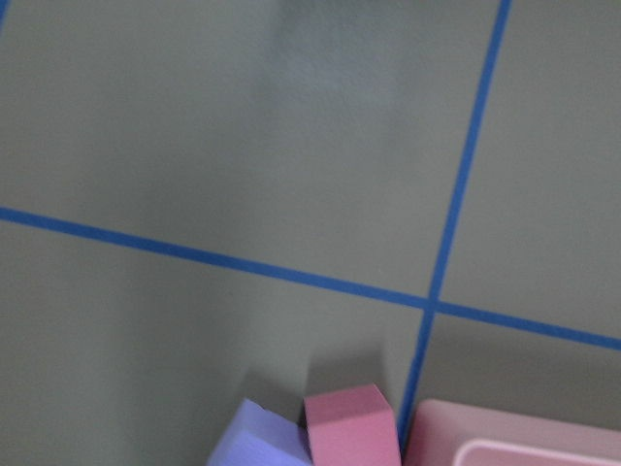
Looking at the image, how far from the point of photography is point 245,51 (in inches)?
14.32

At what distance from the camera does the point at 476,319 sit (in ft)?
1.24

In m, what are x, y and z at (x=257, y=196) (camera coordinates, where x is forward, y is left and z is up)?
(0.363, 0.043, 0.028)

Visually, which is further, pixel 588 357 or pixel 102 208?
pixel 588 357

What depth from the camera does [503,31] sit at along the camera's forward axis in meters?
0.38

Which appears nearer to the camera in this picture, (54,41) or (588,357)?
(54,41)

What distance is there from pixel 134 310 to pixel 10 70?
212mm

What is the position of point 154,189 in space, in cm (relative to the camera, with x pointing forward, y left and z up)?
(35.6, 12.4, 3.3)

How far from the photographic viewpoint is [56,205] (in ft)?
1.15

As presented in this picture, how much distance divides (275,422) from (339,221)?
165 mm

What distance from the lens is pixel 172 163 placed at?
358 millimetres

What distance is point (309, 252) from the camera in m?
0.37

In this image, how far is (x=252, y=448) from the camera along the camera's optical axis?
30.4 centimetres

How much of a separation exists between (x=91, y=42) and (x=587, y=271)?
1.487 ft

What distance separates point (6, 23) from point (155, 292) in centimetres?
24.2

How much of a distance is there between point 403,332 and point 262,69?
9.66 inches

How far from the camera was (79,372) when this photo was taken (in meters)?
0.35

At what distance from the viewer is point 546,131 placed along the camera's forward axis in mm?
384

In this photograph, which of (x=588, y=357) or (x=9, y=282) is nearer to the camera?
(x=9, y=282)

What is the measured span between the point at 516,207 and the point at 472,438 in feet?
0.64

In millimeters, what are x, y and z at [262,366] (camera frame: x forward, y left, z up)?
(363, 39, -109)
